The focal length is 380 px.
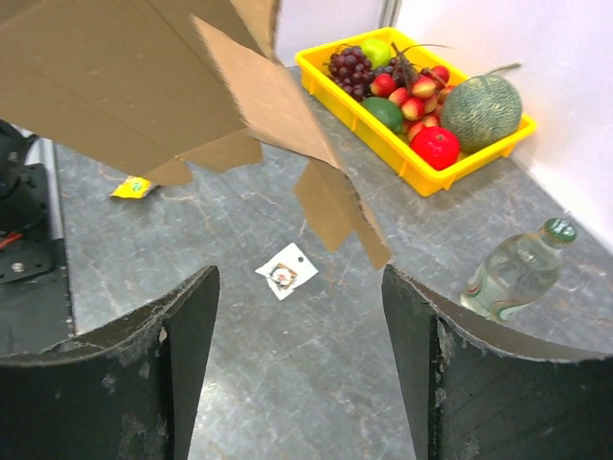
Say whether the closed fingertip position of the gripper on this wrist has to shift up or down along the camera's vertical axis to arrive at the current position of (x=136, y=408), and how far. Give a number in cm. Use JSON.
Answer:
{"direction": "down", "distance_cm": 1.8}

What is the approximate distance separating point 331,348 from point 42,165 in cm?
49.9

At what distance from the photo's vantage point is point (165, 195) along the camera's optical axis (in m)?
0.545

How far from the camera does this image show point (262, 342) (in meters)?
0.427

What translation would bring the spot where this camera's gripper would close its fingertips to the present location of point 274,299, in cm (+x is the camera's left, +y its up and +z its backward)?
(3.5, -6.6, -31.1)

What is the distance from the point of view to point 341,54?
0.686 meters

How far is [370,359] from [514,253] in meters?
0.191

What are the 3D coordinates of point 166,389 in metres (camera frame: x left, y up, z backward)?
(0.035, -0.040, -0.093)

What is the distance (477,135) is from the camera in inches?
22.61

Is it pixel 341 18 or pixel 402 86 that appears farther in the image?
pixel 341 18

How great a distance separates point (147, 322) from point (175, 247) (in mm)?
425

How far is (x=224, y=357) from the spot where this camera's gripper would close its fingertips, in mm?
304

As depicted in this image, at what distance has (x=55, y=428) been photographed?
0.184 feet

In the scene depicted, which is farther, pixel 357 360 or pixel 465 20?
pixel 465 20

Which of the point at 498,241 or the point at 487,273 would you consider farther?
the point at 498,241

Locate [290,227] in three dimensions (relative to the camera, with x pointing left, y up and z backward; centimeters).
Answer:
(2.0, 0.4, -52.7)

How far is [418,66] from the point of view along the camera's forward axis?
736 mm

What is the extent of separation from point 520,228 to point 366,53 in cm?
42.6

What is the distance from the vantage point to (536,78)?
0.598m

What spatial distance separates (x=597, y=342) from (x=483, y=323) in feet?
1.636

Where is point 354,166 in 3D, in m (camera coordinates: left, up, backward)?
(-0.081, 0.104, -0.608)

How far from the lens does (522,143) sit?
650mm

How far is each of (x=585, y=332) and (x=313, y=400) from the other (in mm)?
353

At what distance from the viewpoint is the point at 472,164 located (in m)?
0.545

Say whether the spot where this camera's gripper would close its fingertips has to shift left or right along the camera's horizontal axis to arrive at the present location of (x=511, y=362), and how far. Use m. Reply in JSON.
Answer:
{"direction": "right", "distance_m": 0.035}

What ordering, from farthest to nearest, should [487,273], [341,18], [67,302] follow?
[341,18], [67,302], [487,273]

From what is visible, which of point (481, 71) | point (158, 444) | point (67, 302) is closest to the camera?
point (158, 444)
